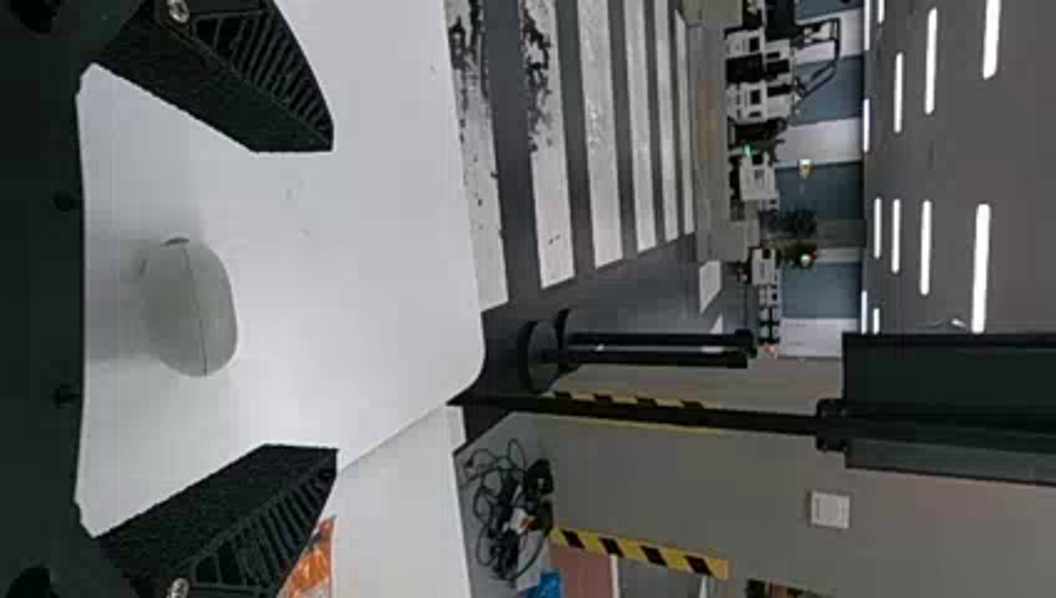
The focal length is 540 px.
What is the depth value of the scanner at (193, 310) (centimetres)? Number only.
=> 23.7
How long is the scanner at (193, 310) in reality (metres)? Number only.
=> 0.066
